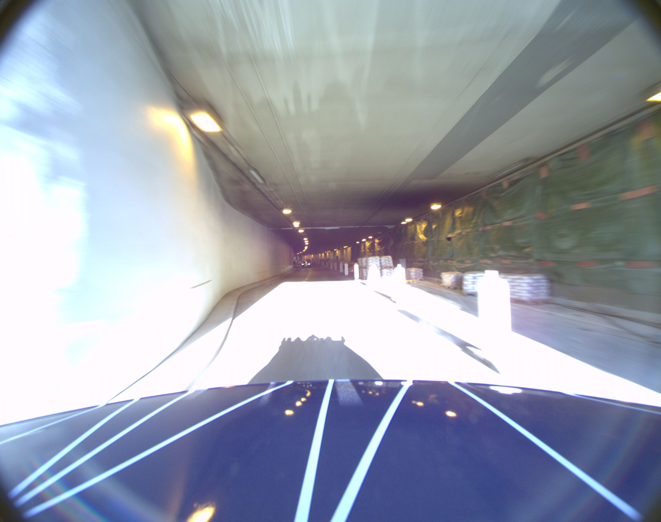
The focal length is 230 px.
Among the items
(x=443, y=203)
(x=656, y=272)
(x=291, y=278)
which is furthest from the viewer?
(x=291, y=278)

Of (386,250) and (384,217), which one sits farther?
(386,250)

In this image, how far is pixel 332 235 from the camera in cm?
2662

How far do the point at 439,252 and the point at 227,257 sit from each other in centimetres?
1168

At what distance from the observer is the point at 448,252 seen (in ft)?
41.0

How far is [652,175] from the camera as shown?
4661mm

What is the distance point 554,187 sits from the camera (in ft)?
22.3

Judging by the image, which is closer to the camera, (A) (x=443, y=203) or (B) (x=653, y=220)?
(B) (x=653, y=220)

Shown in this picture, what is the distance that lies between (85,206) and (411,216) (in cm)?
1588

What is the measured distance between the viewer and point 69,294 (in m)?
2.08

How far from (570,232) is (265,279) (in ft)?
57.4

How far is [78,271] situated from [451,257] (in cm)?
1337

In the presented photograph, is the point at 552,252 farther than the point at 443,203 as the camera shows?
No

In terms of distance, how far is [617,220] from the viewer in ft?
17.1

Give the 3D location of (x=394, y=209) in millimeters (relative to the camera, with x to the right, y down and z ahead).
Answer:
(3575, -3072, 13269)

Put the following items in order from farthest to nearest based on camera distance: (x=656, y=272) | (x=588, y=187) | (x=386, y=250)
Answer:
(x=386, y=250) → (x=588, y=187) → (x=656, y=272)

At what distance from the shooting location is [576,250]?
6150mm

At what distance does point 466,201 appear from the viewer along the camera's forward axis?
10.9 m

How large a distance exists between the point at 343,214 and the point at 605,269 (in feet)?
35.2

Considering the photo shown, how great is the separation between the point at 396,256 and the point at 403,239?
2.52 metres

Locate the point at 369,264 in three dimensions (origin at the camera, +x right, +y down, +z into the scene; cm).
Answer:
(257, 4, 1597)

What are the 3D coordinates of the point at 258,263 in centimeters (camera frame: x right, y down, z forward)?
(-538, 1, 1694)

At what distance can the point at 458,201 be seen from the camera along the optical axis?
1155cm
